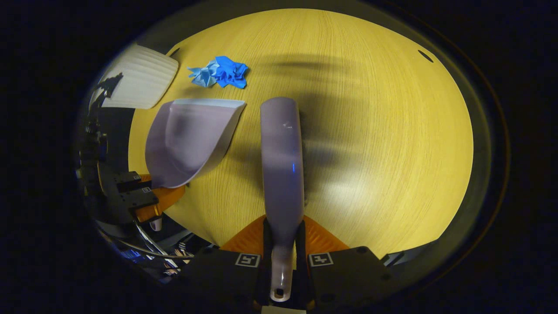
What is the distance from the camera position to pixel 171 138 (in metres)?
0.218

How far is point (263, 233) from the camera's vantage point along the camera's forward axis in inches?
3.98

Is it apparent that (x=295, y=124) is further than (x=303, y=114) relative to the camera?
No

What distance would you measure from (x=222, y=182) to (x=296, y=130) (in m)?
0.155

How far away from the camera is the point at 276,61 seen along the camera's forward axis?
0.521ft

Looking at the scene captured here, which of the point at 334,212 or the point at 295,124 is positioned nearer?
the point at 295,124

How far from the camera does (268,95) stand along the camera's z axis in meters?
0.170

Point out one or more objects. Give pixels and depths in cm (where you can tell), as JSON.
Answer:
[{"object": "scraps", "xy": [220, 71], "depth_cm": 15.1}, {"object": "desktop", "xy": [392, 153], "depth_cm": 14.0}, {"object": "small grey broom", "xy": [281, 161], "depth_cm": 11.2}, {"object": "bin", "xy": [139, 80]}, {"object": "dustpan", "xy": [192, 139], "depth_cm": 20.7}]

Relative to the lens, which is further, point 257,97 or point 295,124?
point 257,97

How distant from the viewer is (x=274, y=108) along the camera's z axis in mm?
114

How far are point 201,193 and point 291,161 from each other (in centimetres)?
20.3

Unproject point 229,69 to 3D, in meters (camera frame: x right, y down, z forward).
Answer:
(-0.071, -0.145, 0.145)

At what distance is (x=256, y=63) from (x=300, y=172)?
7.80 inches

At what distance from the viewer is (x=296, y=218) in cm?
11.1

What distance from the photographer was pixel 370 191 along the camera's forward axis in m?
0.153

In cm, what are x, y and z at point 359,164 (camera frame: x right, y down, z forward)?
(10.0, 0.6, 15.4)

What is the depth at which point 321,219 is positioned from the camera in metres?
0.175

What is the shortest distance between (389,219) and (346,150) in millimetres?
147
